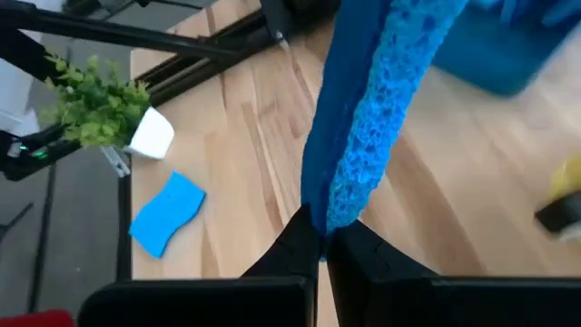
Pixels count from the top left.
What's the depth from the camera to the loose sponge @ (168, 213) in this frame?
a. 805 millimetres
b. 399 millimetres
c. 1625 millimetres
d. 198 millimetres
b. 399 millimetres
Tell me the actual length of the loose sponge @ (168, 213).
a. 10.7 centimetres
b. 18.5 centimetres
a. 10.7 centimetres
